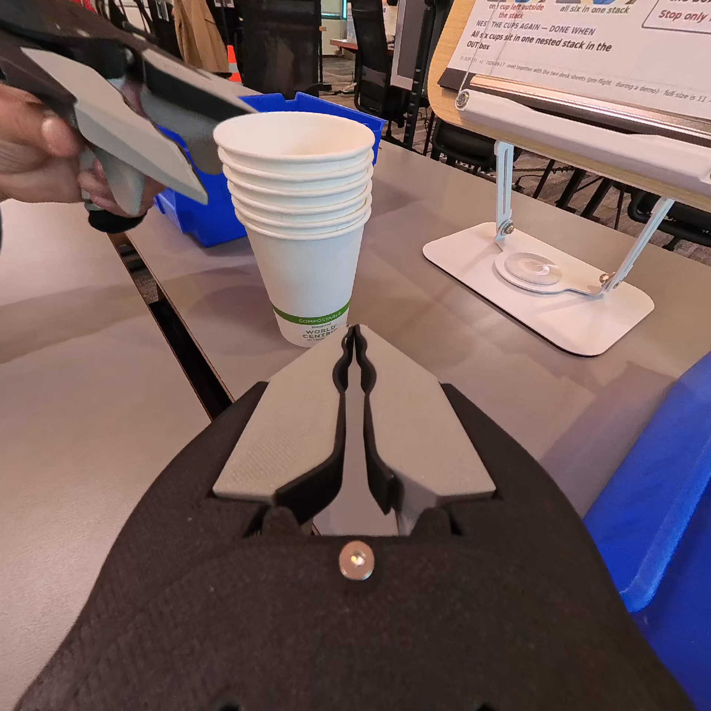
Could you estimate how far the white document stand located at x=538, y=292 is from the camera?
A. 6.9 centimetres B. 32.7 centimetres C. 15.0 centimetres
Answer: B
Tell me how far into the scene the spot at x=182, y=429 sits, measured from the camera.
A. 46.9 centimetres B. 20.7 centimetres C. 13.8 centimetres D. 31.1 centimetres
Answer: B
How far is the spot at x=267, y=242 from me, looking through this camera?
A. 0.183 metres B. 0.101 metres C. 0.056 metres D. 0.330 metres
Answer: A
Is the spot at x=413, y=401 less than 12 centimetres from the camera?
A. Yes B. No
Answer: A
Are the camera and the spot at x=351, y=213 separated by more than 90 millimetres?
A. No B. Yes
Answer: B
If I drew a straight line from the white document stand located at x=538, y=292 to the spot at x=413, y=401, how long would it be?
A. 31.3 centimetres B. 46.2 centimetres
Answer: A
